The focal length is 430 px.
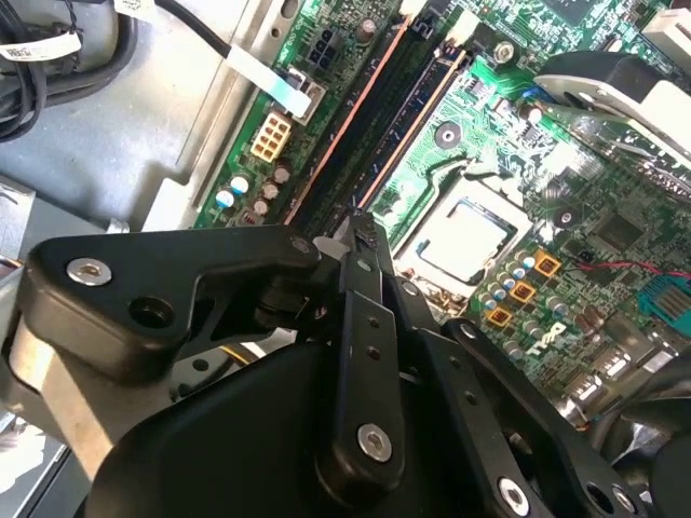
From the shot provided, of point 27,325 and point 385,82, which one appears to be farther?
point 385,82

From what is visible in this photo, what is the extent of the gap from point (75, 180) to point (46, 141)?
0.021 metres

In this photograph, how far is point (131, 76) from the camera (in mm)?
192

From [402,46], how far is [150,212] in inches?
5.48

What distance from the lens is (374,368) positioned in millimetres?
80

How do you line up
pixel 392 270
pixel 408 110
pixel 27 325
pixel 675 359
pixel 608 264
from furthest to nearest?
pixel 608 264
pixel 675 359
pixel 408 110
pixel 392 270
pixel 27 325

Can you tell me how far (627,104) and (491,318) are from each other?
135 millimetres

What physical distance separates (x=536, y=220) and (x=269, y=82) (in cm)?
14.2

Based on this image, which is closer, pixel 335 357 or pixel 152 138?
pixel 335 357

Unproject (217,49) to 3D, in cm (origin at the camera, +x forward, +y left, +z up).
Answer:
(16.3, 4.9, 8.1)

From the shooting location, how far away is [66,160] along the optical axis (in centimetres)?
20.8

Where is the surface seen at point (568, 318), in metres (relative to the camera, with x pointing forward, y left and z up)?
(0.240, -0.127, -0.034)

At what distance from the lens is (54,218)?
202 mm

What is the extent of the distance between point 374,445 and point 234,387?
24 millimetres

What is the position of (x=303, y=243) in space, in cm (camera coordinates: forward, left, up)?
(11.4, 1.1, 0.4)

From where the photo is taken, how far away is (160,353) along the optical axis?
6.7cm

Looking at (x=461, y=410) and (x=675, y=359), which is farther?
(x=675, y=359)

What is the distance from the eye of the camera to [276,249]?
10.5 cm

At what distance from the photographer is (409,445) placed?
75 mm

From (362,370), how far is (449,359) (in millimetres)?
25

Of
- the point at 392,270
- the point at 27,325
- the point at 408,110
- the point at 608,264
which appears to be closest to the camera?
the point at 27,325

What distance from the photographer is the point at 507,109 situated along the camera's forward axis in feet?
0.610

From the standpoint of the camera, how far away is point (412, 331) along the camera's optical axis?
0.339 ft
